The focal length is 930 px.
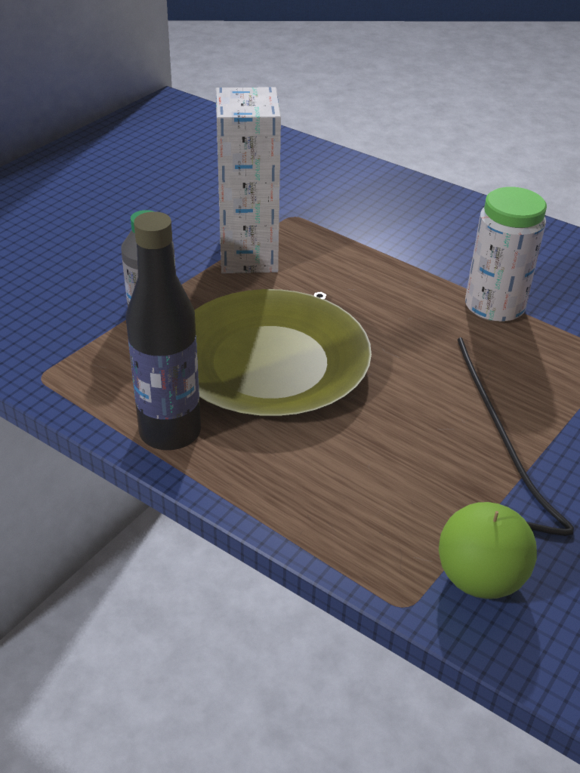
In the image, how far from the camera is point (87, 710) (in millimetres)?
1640

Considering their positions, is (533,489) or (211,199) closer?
(533,489)

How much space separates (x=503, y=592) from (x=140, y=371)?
360mm

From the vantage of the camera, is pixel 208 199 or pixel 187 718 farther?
pixel 187 718

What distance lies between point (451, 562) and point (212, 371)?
1.125 ft

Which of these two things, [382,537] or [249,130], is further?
[249,130]

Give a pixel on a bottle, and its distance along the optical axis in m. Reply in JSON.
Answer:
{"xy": [162, 341], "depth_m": 0.796}

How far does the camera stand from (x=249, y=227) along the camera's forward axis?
1.066m

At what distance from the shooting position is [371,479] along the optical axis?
0.859 metres

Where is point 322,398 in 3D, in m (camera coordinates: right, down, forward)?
(0.032, 0.012, 0.919)

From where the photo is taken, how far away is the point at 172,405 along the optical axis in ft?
2.774

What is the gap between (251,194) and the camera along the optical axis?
103.8 centimetres

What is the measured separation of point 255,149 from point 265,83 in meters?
2.834

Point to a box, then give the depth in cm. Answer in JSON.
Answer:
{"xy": [248, 178], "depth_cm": 102.5}

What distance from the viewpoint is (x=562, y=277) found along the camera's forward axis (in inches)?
43.99

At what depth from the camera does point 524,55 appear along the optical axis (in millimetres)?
3956

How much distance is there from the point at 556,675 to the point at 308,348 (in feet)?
1.407

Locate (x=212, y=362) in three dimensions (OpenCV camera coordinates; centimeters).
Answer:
(-8.1, -2.5, 97.4)

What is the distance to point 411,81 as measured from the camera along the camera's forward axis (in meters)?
3.726
